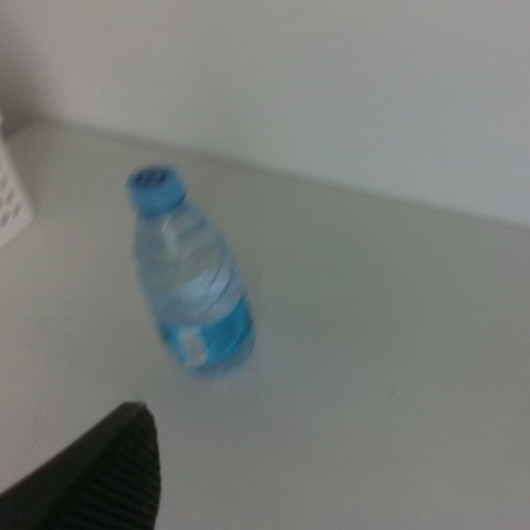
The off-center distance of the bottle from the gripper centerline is 8.5 cm left.
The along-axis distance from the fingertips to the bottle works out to 29.4 cm.
